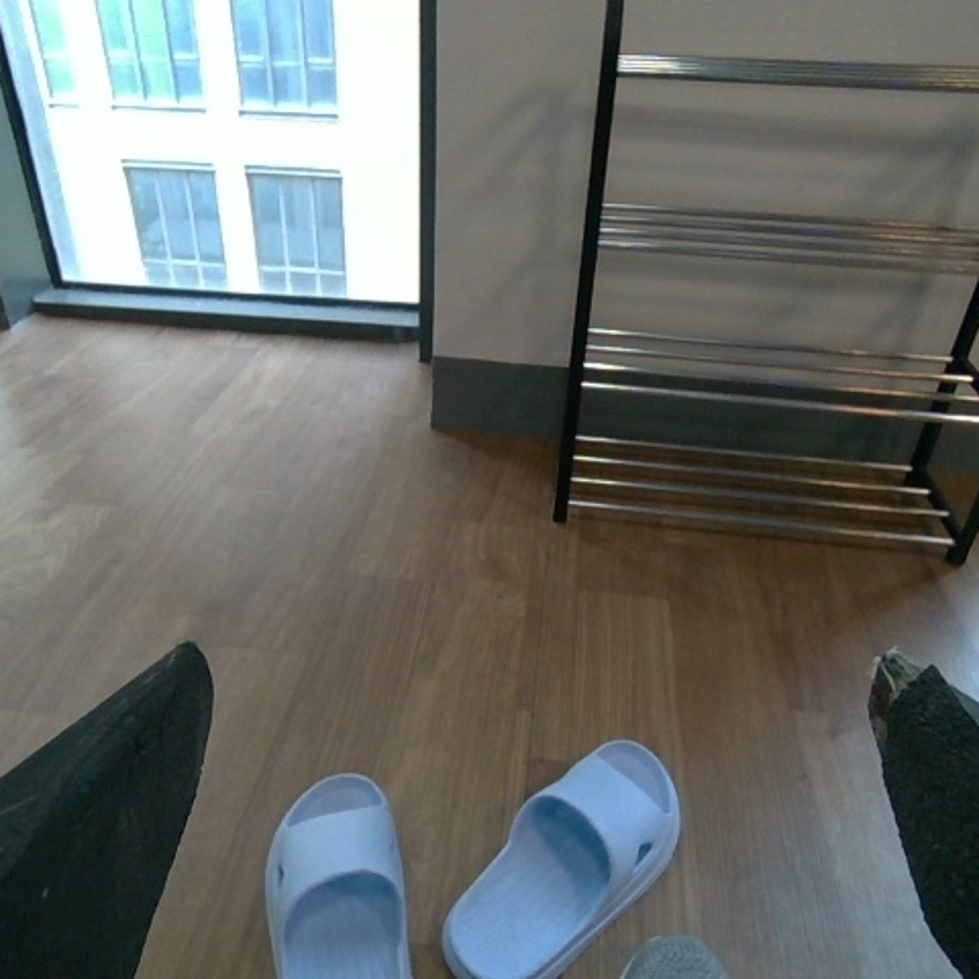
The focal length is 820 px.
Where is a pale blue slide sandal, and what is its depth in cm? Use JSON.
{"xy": [594, 837], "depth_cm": 62.3}
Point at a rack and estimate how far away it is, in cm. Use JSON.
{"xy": [825, 498], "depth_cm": 110.8}
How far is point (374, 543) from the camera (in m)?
0.999
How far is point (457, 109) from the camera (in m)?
1.020
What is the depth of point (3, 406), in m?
1.323
